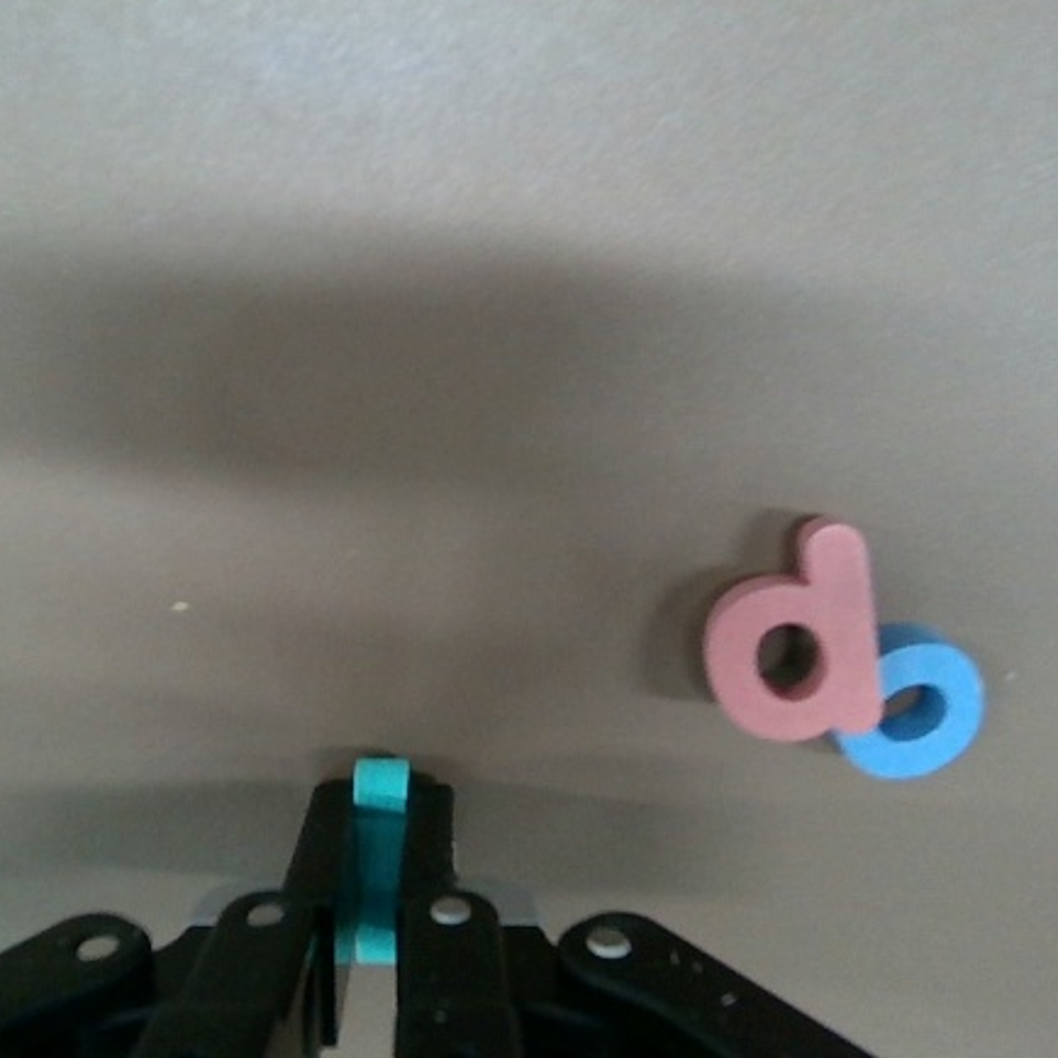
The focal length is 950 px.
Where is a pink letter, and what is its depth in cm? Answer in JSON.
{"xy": [830, 600], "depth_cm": 14.1}
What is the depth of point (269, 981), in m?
0.101
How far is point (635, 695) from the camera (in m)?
0.152
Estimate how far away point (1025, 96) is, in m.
0.128
